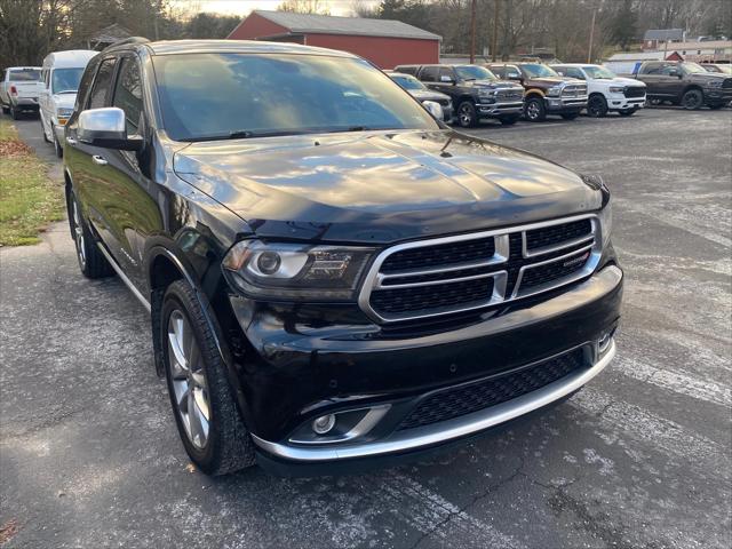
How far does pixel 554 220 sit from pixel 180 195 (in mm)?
1585

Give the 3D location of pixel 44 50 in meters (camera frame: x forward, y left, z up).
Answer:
(31.75, 16.50, 11.46)

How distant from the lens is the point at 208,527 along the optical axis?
248cm

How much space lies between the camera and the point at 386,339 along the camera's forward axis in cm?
214

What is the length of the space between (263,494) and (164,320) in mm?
906

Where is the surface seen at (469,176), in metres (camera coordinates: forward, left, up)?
(2.59, -0.43, 0.41)

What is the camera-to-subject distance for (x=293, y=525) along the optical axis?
2.50m

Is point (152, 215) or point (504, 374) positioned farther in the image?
point (152, 215)

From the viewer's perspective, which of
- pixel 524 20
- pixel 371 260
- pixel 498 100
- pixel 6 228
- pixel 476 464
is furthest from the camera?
pixel 524 20

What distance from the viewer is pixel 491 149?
329 cm

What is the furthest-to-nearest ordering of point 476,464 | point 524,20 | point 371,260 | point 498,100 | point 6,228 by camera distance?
point 524,20, point 498,100, point 6,228, point 476,464, point 371,260

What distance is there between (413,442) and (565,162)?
10.9 metres

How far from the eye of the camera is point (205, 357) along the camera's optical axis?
2406 millimetres

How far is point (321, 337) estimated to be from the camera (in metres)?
2.09

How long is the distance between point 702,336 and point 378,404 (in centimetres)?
314

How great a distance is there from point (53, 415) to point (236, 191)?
178cm

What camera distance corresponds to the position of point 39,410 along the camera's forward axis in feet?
11.0

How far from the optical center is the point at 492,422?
236cm

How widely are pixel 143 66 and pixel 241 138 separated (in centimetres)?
89

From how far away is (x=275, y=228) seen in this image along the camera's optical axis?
2.17m

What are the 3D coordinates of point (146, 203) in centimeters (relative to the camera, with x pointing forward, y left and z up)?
(310, 110, 36)

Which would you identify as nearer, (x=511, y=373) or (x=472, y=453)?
(x=511, y=373)

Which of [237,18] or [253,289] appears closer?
[253,289]
